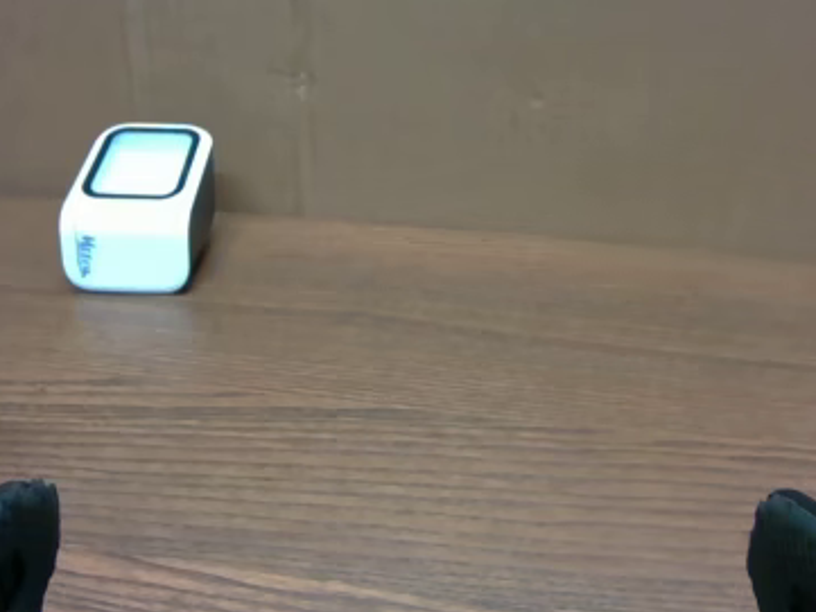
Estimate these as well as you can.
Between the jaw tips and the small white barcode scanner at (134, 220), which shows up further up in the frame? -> The small white barcode scanner at (134, 220)
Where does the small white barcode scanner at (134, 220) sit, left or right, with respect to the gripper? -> Left
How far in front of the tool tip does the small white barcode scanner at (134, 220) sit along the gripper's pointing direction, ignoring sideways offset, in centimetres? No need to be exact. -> 39 centimetres
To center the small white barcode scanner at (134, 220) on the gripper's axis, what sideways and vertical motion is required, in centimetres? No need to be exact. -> 18 centimetres to the left, 11 centimetres down
